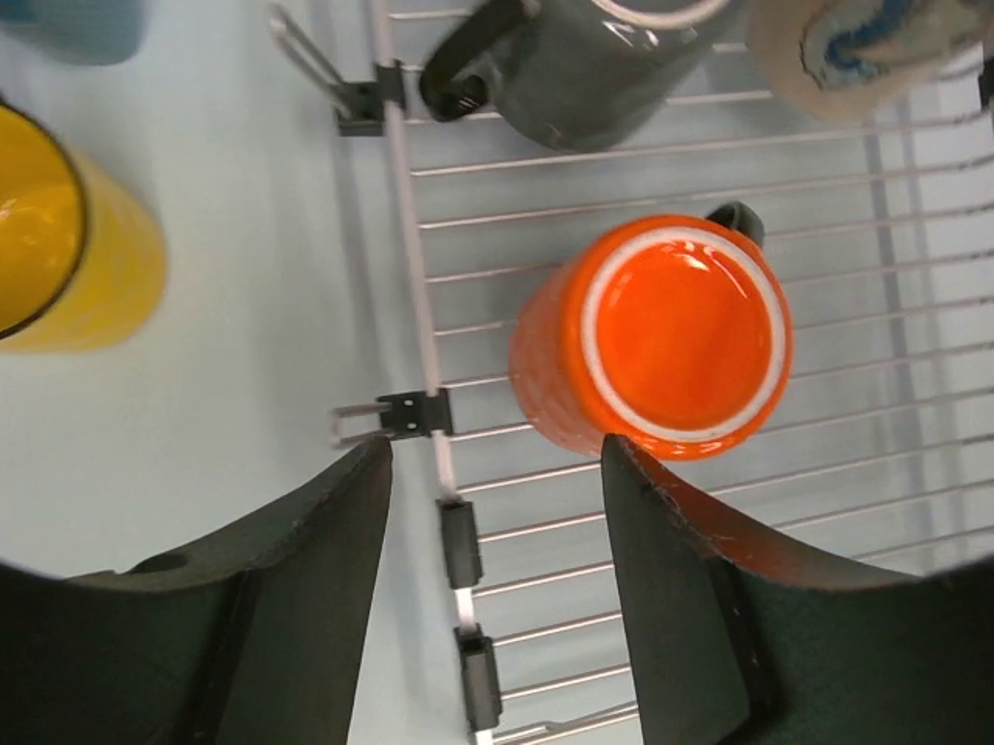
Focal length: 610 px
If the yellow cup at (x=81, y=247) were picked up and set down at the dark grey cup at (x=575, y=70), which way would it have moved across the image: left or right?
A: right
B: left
A
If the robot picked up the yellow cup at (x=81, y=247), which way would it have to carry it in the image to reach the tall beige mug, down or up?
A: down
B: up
B
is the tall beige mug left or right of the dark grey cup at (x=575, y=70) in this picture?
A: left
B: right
B
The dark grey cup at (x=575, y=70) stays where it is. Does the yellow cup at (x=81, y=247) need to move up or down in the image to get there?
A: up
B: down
A
